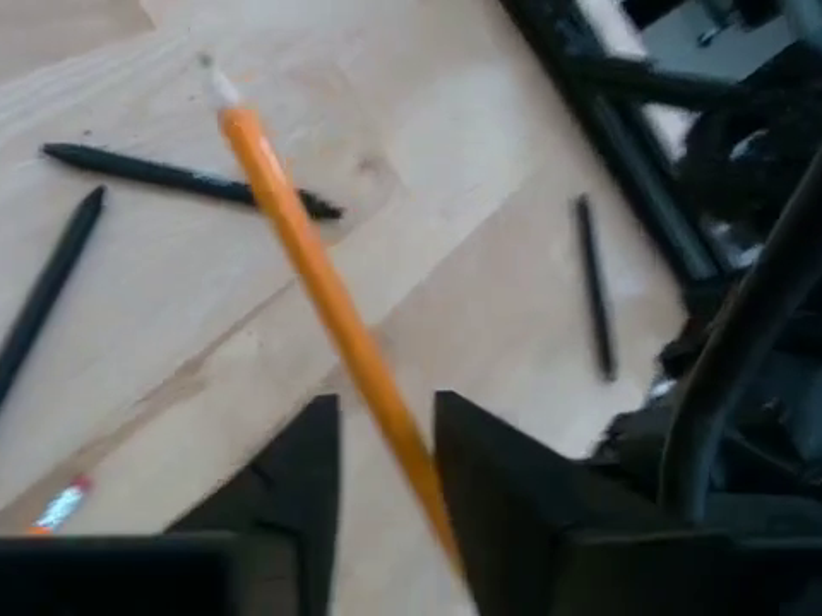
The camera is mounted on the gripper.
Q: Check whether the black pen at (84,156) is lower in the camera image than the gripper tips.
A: no
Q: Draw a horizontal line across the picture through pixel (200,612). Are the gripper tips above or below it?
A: above
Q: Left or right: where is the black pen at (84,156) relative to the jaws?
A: left
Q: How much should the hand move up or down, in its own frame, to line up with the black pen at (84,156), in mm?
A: up 38
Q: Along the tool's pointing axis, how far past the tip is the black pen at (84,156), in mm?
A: 146
